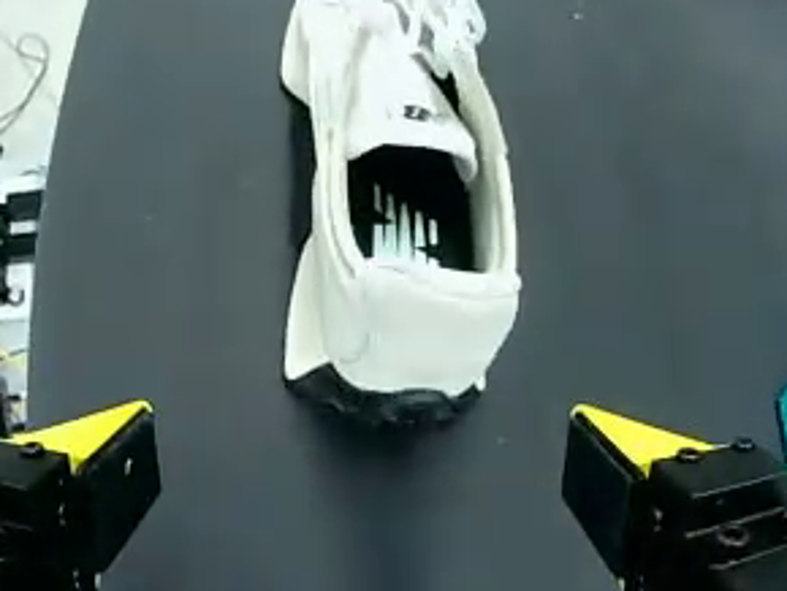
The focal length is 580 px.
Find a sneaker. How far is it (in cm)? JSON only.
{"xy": [405, 277], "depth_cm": 17.4}
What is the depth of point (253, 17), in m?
0.351
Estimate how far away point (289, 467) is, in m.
0.235
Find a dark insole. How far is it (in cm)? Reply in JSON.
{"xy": [405, 191], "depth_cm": 25.9}
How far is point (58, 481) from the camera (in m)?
0.072
